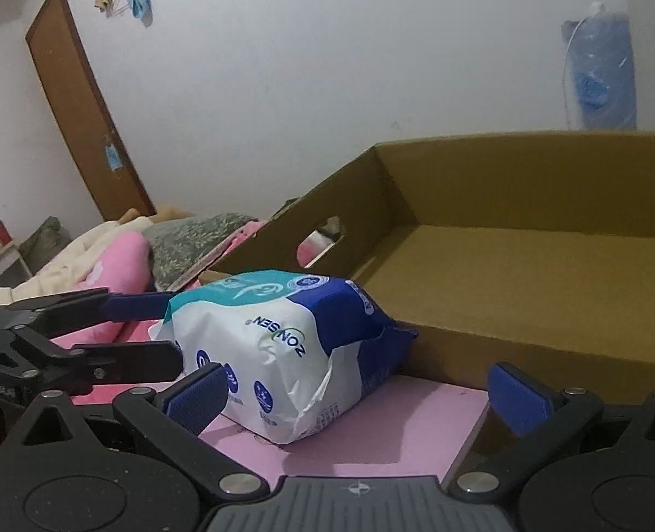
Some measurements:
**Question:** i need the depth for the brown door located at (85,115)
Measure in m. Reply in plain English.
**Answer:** Maybe 2.04 m.

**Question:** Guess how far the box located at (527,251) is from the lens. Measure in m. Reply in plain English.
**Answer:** The depth is 0.38 m.

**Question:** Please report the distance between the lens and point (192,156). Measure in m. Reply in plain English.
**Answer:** It's roughly 1.84 m from the lens.

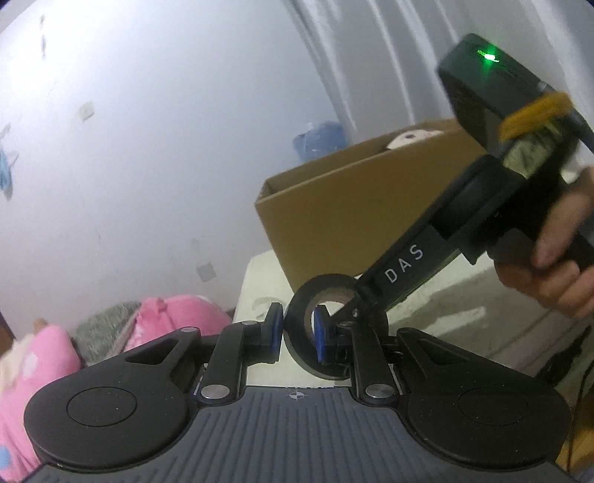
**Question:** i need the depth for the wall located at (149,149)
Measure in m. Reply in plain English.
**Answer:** Maybe 1.14 m.

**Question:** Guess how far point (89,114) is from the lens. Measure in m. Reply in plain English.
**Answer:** The depth is 1.02 m.

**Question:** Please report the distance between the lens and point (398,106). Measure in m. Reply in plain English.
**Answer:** It's roughly 0.60 m from the lens.

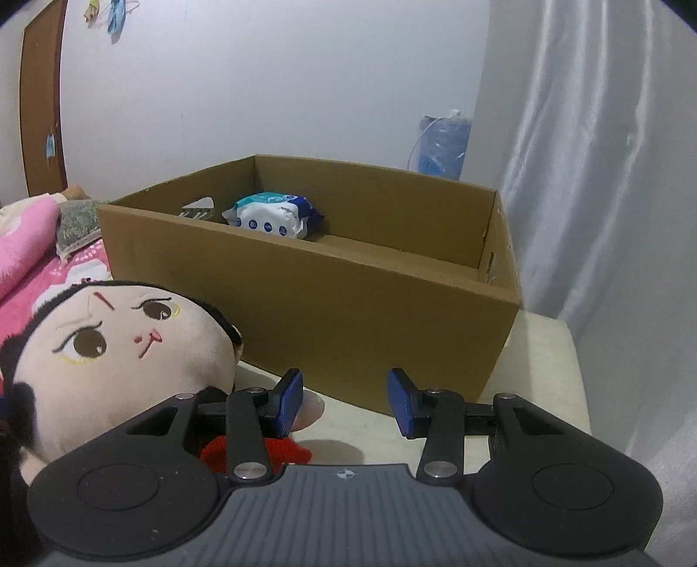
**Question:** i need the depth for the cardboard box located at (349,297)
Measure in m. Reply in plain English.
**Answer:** Maybe 0.20 m.

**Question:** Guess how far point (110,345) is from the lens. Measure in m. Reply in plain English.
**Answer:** The depth is 0.13 m.

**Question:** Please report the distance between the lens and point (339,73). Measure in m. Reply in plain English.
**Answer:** It's roughly 0.99 m from the lens.

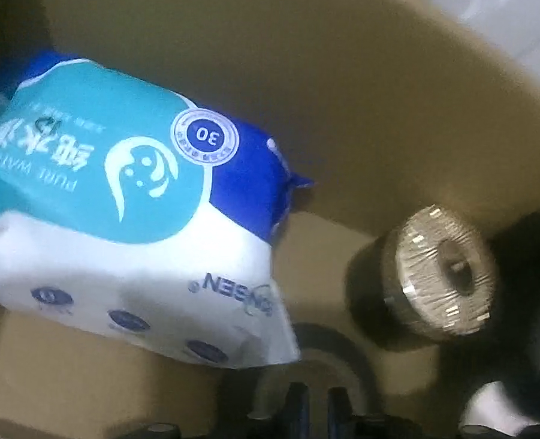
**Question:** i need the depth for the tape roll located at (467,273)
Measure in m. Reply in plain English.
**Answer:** Maybe 0.21 m.

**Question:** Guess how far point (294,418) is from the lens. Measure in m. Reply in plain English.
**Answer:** The depth is 0.11 m.

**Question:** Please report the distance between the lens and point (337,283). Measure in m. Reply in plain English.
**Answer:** It's roughly 0.24 m from the lens.

